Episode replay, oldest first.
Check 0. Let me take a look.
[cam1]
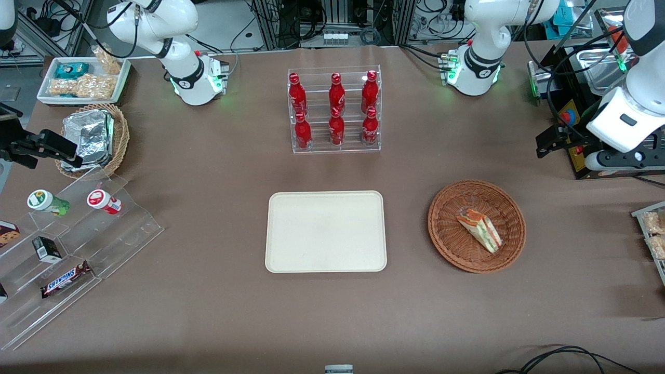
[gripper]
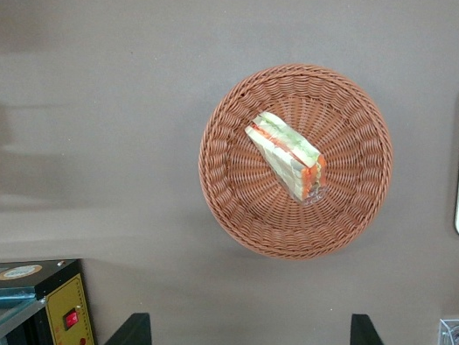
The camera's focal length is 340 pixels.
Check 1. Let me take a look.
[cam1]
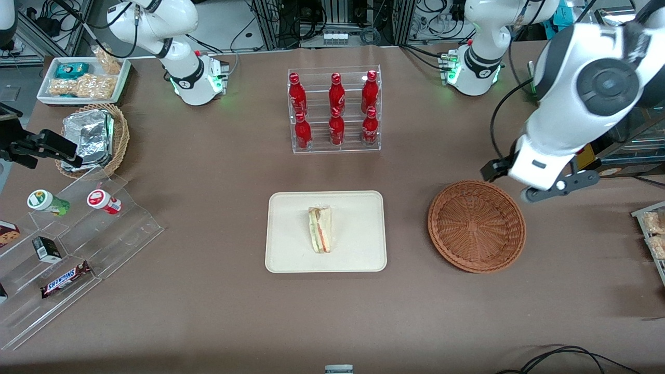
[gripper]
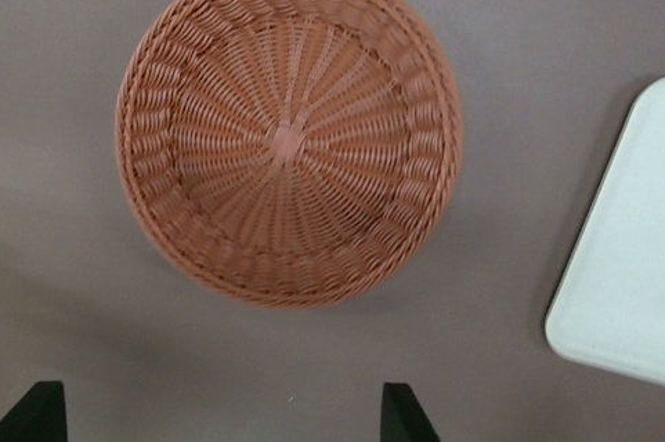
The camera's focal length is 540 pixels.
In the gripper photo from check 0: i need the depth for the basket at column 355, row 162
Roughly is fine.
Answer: 22 inches.
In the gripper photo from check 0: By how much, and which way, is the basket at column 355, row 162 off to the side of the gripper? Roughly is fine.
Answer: My estimate is 5 inches right.
